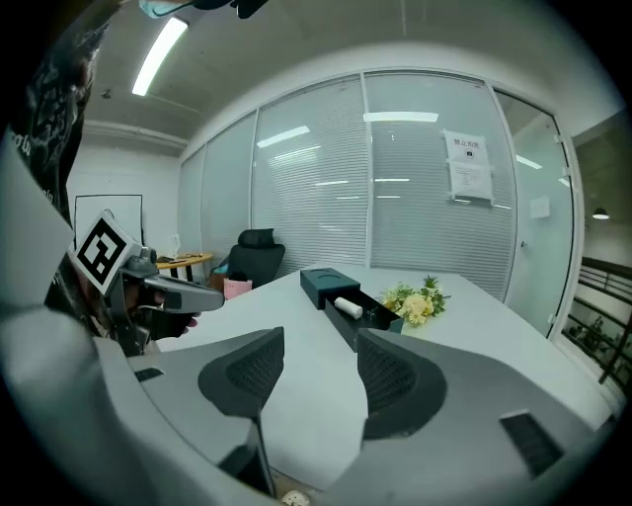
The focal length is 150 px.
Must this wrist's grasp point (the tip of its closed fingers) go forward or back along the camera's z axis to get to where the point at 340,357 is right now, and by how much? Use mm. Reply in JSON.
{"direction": "forward", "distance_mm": 155}

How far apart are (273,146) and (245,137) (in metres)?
0.497

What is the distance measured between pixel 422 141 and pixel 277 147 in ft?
3.916

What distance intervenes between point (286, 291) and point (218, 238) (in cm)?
156.1

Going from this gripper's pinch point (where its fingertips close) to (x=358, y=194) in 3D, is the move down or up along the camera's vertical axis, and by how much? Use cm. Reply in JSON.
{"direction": "up", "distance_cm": 47.4}

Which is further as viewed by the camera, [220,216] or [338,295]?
[220,216]

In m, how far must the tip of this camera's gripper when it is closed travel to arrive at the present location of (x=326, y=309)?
0.333

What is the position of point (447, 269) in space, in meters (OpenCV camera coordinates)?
(0.867, 0.104, 0.826)

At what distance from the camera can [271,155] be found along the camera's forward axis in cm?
122.9

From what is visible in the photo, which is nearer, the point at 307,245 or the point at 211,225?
the point at 307,245

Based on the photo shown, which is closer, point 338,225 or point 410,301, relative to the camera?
point 410,301

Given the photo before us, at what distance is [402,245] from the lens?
0.933 meters

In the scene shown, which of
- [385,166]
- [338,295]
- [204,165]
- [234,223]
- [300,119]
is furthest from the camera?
[204,165]

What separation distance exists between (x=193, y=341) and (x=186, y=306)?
0.231 m

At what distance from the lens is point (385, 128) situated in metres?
0.854

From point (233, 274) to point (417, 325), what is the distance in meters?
1.136

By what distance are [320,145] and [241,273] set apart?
1.181m

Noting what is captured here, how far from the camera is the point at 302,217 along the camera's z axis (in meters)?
1.179

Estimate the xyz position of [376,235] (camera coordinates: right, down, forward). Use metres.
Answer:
(0.396, -0.126, 0.992)

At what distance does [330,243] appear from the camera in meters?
1.118

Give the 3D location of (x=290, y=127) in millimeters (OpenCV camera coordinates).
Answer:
(-261, -1153, 1118)

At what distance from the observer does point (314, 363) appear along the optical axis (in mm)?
247

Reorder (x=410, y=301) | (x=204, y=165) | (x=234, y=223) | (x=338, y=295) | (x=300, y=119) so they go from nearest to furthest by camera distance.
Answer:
(x=410, y=301) < (x=338, y=295) < (x=300, y=119) < (x=234, y=223) < (x=204, y=165)

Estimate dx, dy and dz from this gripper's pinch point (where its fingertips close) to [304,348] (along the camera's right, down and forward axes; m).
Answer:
(-0.024, 0.148, 0.181)

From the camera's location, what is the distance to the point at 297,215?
3.915 ft

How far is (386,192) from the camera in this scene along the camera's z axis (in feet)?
3.047

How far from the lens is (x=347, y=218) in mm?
1048
